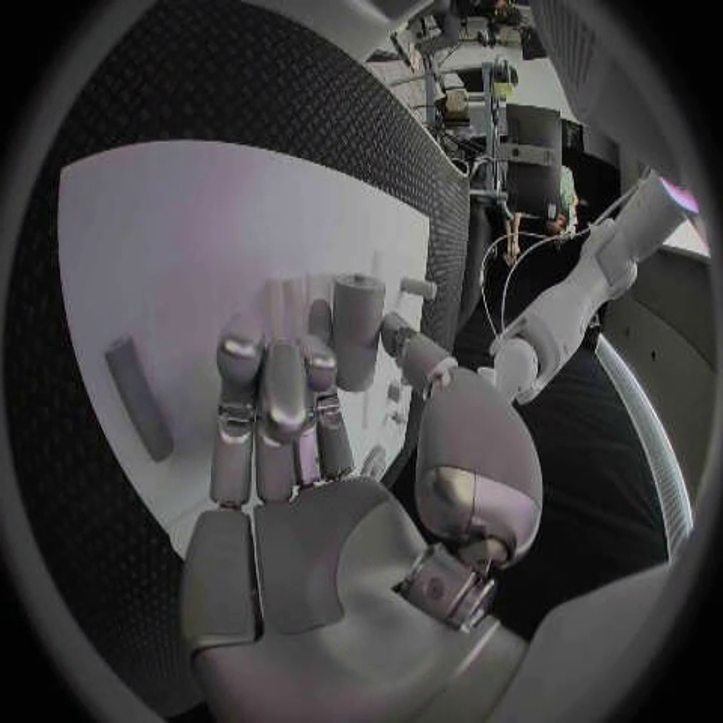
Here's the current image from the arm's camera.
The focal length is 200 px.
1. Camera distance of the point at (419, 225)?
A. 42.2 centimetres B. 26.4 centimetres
B
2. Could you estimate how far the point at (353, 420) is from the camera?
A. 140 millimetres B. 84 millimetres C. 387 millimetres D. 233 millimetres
D
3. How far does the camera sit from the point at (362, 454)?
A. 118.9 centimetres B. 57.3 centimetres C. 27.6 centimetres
C
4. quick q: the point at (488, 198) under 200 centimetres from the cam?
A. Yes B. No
A
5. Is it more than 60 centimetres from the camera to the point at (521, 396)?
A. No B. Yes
A
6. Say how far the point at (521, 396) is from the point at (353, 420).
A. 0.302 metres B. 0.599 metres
A
